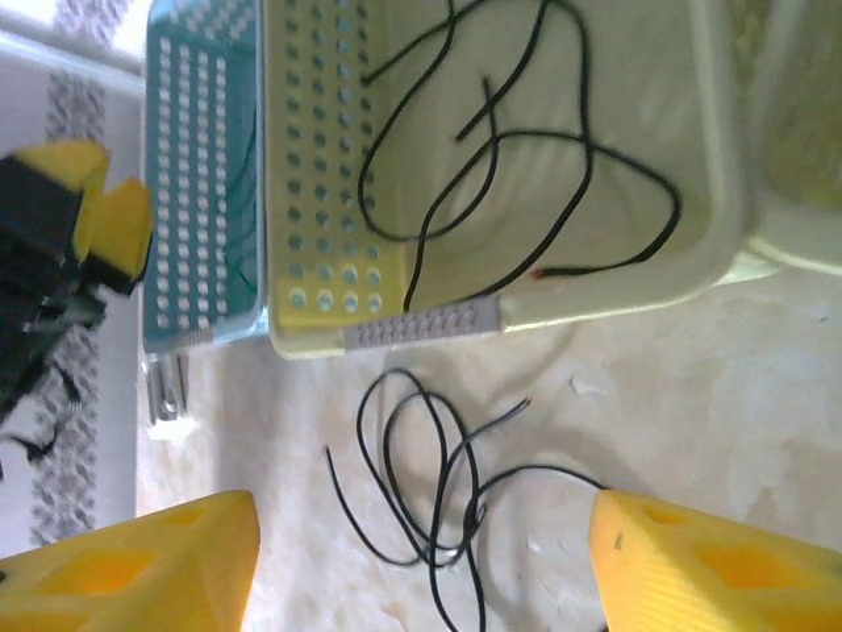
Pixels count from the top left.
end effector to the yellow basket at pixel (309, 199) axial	20 centimeters.
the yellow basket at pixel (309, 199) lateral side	Left.
